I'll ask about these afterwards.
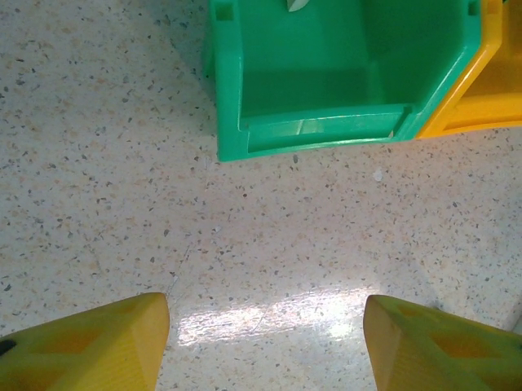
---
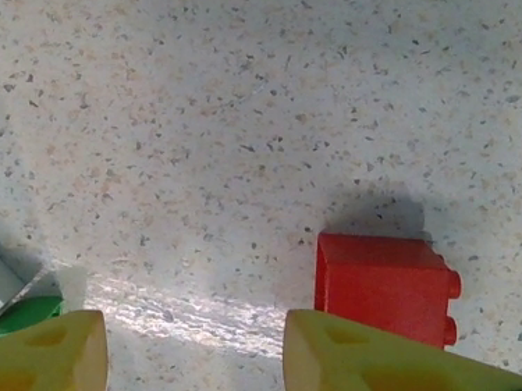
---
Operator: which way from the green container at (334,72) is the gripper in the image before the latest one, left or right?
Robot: left
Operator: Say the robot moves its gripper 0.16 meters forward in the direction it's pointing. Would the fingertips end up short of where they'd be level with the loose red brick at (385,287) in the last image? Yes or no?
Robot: no
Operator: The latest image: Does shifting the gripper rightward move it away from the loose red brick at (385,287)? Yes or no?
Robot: no
